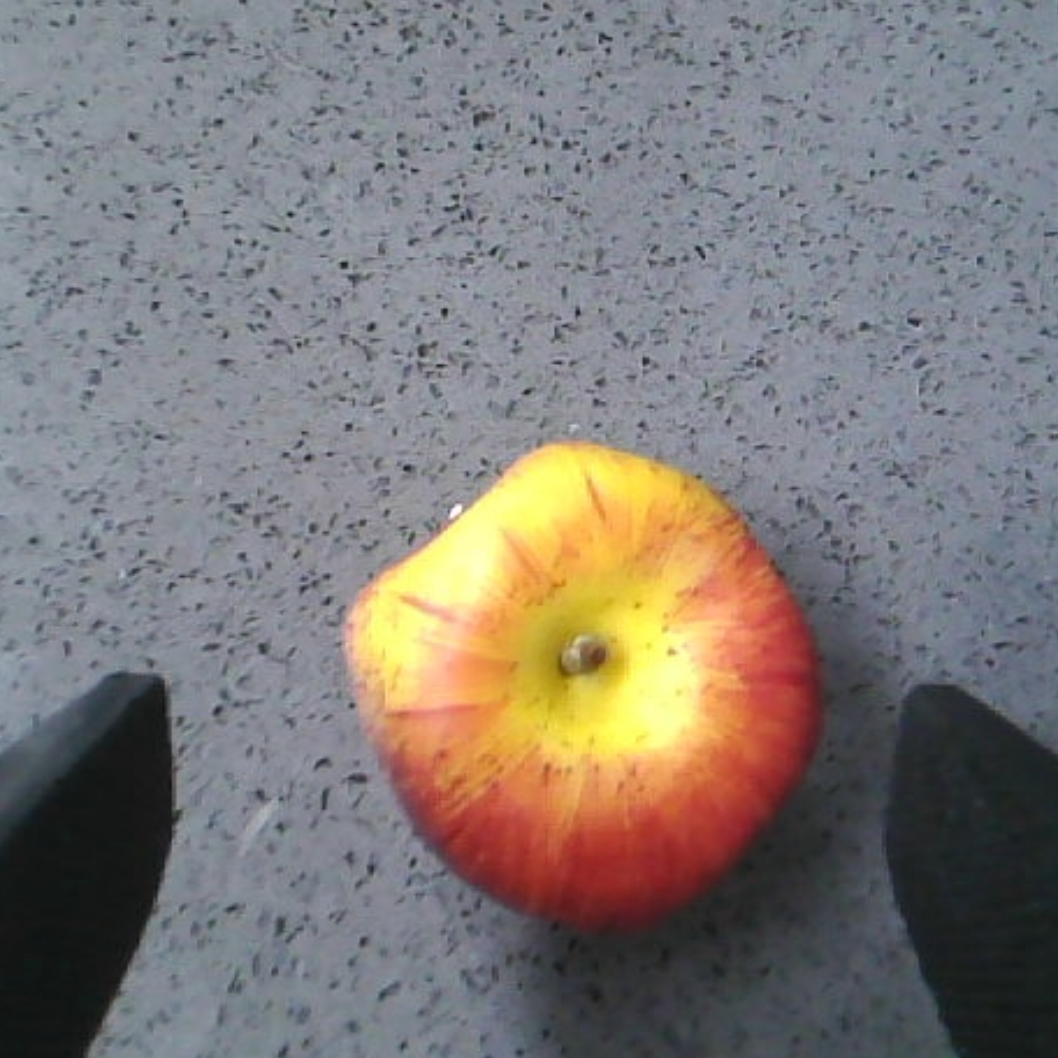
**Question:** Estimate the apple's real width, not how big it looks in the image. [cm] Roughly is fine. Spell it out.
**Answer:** Six centimetres

